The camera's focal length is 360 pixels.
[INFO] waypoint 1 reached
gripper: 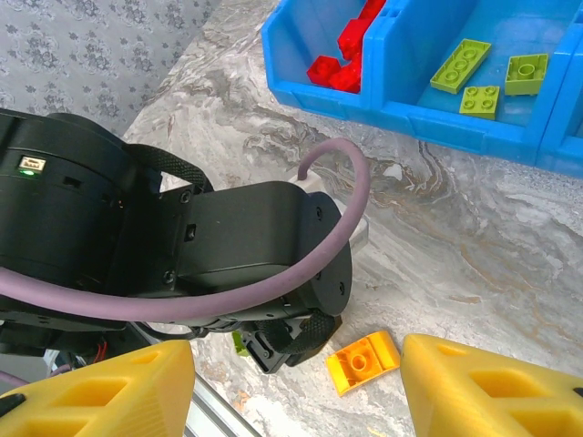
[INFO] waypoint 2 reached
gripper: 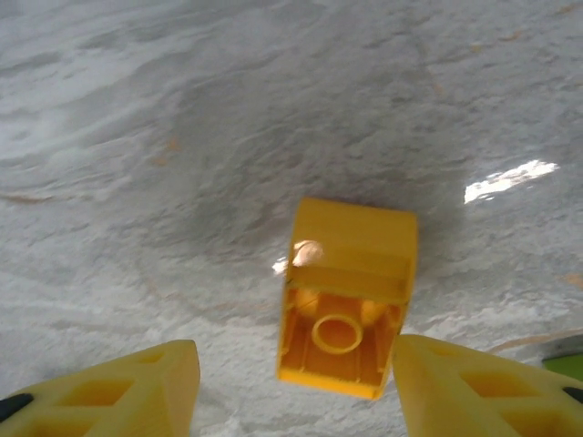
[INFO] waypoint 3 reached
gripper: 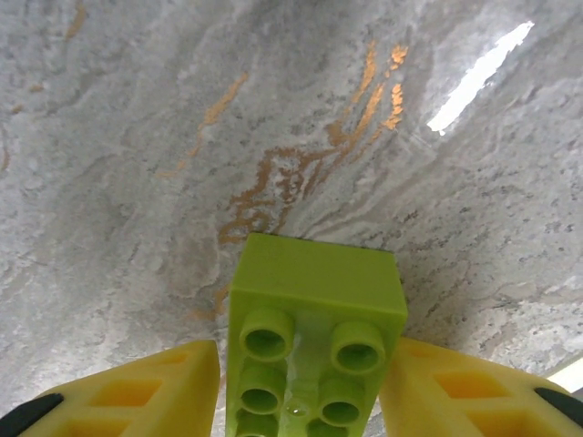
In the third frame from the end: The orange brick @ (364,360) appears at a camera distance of 29.3 centimeters.
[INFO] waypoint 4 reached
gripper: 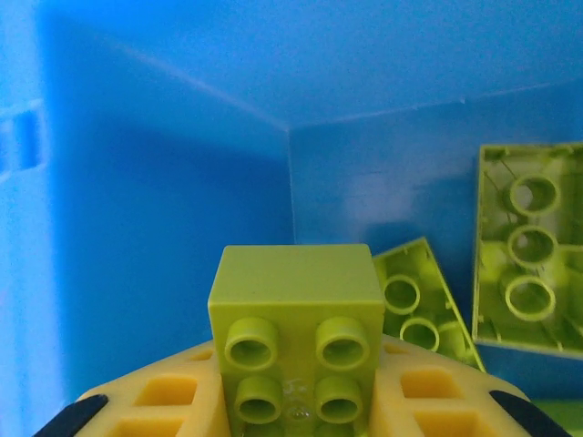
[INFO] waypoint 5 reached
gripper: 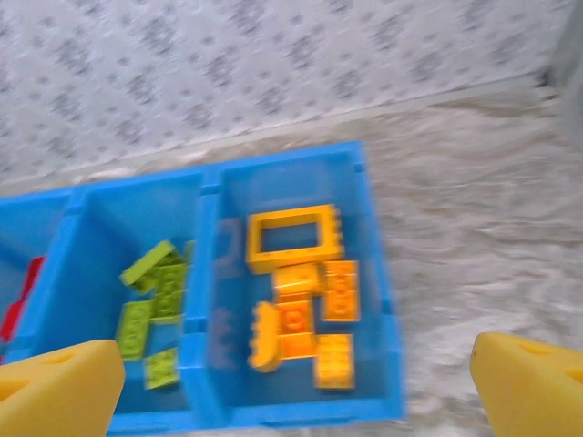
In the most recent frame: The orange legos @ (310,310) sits 34.0 centimeters from the camera.
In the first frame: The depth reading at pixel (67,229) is 12.8 centimeters.
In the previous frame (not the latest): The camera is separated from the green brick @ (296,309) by 6.2 centimeters.
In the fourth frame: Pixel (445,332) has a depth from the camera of 12.2 centimeters.
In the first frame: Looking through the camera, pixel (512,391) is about 7.0 centimeters away.
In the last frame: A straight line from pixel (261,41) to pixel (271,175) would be 20.5 centimeters long.
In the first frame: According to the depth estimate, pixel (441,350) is 7.9 centimeters from the camera.
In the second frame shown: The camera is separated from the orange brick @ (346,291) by 8.9 centimeters.
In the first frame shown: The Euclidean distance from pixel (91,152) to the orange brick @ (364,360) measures 25.2 centimeters.
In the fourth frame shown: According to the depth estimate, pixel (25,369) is 7.9 centimeters from the camera.
